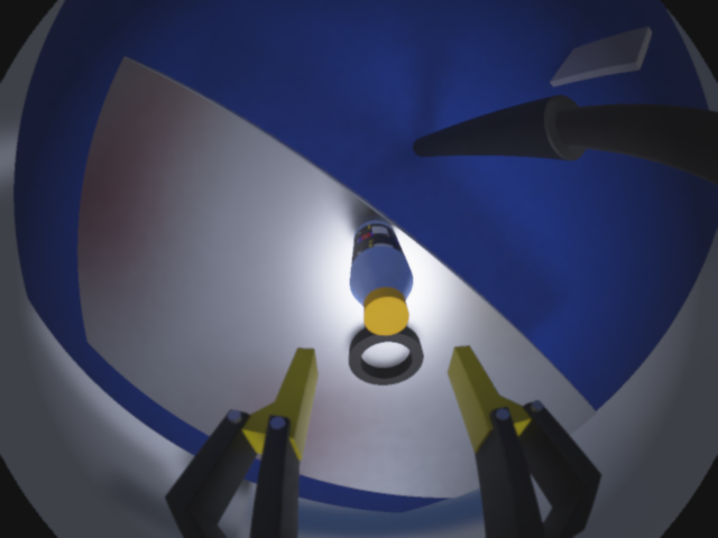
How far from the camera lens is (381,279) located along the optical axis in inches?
6.71

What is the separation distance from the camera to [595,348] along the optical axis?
1.538 meters

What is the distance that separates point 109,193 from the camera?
259mm

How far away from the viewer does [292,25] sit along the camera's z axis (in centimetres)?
73.5

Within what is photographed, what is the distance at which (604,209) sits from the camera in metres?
1.037

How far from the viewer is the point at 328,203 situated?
27.7 cm

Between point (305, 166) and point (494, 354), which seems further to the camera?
point (494, 354)

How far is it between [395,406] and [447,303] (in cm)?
24.2

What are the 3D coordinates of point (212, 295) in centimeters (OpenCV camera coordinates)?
(-21.9, 4.0, 33.1)

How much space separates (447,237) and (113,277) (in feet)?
4.083

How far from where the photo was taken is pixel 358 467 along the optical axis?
1.874 feet

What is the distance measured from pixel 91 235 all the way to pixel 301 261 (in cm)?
46.0

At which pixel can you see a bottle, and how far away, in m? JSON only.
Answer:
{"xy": [380, 278], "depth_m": 0.171}

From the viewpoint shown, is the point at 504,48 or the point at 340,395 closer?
the point at 340,395

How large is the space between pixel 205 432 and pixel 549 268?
1.808 meters

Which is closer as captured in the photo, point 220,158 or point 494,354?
point 220,158

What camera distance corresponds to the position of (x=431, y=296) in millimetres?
325

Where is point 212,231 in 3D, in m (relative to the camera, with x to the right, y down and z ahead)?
(-0.194, -0.050, 0.291)
